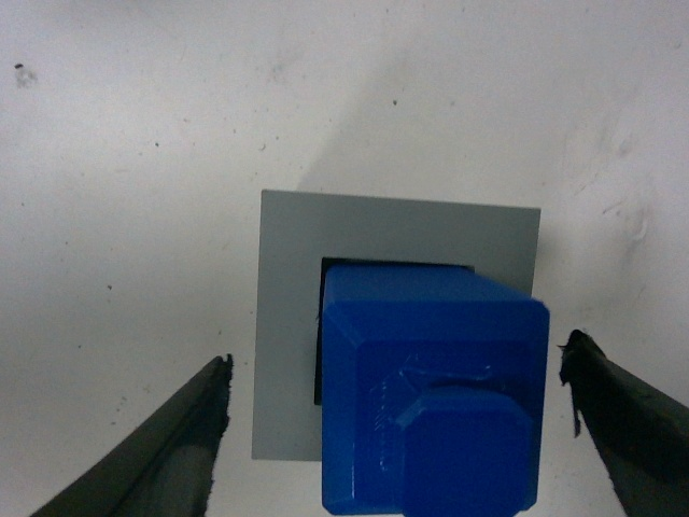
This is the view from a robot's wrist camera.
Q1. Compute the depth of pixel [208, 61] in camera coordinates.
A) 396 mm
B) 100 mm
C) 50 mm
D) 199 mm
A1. D

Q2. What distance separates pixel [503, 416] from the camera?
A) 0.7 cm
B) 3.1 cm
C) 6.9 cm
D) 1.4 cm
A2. C

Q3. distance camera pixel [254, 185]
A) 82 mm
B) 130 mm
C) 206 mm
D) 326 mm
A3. C

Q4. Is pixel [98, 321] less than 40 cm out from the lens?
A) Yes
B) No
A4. A

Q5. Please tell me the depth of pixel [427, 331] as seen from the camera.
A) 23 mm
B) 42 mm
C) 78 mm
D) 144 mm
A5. C

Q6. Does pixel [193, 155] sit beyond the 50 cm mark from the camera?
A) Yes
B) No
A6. B

